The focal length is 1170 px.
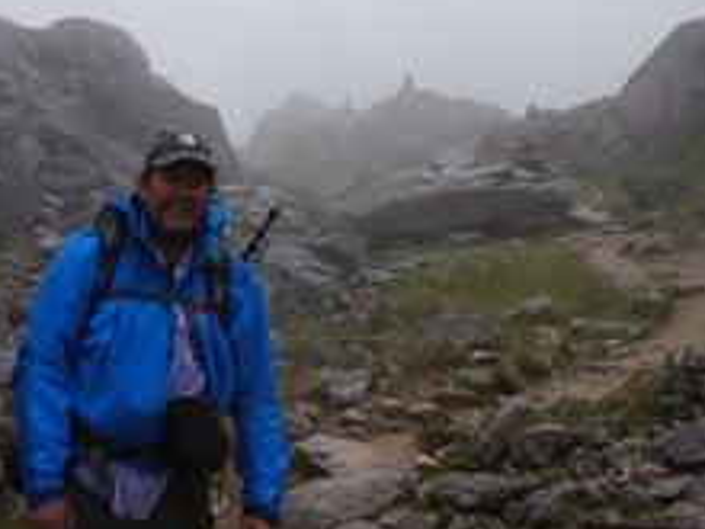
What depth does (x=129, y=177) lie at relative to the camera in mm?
32849

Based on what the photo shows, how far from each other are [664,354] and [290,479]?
670 cm

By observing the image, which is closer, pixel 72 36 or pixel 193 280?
pixel 193 280

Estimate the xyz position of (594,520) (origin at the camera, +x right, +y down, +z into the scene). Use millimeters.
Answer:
(1882, 1984, 9278)

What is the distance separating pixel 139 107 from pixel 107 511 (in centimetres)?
3491

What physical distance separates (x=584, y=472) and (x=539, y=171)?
24319 millimetres

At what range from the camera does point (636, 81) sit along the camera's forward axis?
38.0 metres

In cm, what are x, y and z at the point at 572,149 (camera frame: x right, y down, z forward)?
(756, -400, 4019)

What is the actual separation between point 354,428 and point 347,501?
10.1ft

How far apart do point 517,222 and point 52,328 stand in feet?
80.7

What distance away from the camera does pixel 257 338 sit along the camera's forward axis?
5.79 metres

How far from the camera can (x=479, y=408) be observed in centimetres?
1473

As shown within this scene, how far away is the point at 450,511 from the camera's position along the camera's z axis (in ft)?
33.9

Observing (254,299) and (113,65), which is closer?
(254,299)

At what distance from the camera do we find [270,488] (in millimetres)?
5911

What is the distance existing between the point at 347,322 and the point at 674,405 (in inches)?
331

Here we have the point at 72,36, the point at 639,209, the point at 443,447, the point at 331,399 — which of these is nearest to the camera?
the point at 443,447

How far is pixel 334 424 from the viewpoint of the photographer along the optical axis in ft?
46.2

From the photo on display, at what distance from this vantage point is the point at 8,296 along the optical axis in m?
20.8

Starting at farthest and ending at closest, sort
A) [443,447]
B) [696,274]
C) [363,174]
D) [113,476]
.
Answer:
[363,174] → [696,274] → [443,447] → [113,476]

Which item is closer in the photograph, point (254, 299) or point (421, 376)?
point (254, 299)

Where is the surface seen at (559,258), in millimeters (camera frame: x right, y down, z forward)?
(4206, -149, 23902)

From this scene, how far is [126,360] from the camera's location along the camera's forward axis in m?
5.24
